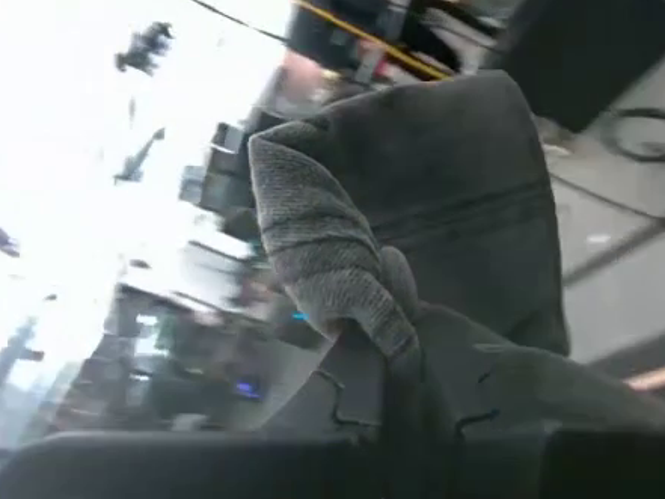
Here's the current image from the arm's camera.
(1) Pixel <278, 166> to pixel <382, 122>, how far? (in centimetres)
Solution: About 3.9 cm, straight-line.
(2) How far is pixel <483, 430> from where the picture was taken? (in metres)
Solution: Maybe 0.058 m.
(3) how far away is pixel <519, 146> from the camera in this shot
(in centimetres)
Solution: Looks like 14.9 cm.
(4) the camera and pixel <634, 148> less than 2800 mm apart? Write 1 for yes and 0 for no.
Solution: 1
